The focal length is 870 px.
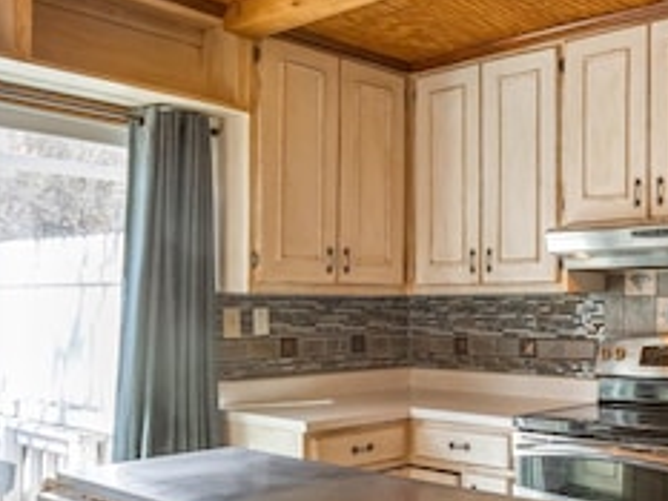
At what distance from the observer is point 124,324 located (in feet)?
11.4

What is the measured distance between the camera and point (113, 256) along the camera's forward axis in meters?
3.63

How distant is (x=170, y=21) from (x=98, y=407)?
1533 millimetres

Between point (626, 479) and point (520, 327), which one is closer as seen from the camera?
point (626, 479)

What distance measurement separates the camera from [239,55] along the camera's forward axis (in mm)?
3646

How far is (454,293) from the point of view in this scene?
12.7ft

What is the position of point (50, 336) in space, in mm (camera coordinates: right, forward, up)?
(-1000, 3492, -331)

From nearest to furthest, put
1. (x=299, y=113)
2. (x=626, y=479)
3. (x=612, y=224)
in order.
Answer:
(x=626, y=479) → (x=612, y=224) → (x=299, y=113)

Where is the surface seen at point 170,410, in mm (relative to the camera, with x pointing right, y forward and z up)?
(-579, 3429, -610)

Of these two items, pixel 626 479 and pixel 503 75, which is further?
pixel 503 75

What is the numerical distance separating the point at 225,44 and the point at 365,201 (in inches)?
33.7

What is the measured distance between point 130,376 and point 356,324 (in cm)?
117

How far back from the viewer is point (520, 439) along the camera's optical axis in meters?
3.07

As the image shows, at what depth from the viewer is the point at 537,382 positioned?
376cm

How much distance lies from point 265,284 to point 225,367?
0.42 m

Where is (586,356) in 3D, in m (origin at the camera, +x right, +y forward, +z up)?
(1.08, 3.59, -0.45)

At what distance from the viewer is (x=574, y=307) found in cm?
366

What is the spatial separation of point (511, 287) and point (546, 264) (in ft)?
0.70

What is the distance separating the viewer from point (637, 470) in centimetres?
268

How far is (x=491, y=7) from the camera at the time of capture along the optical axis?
333 cm

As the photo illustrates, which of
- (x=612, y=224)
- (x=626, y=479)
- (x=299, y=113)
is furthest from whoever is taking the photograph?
(x=299, y=113)

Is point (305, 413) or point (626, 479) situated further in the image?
point (305, 413)

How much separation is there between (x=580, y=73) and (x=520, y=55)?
1.08 feet
